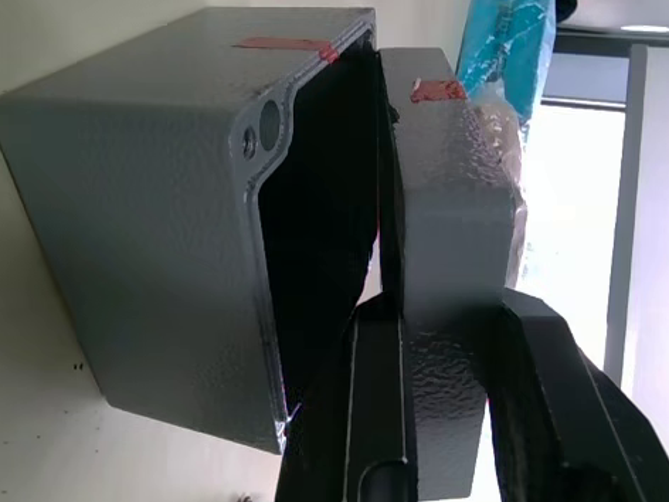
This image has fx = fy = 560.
**Question:** For this image, determine the depth of pixel <476, 288>. (in cm) Leave out the unit.
**Answer:** 8.3

**Question:** I need to know: is pixel <268, 343> nearer the camera than pixel <394, 390> is? Return a boolean.
**Answer:** false

**Question:** Distance of pixel <230, 390> from the lens (cm)? Leave out the unit.
**Answer:** 10.0

**Question:** If I'm looking through this camera, how far away is pixel <82, 107> (cm)? Leave out the unit.
**Answer:** 8.1

**Question:** From where this photo was taken, how far away is pixel <36, 410> (cm)? Leave out the unit.
**Answer:** 10.1

**Question:** What depth would a depth sensor at the camera report for pixel <428, 366> (cm)? Leave out the unit.
**Answer:** 9.2

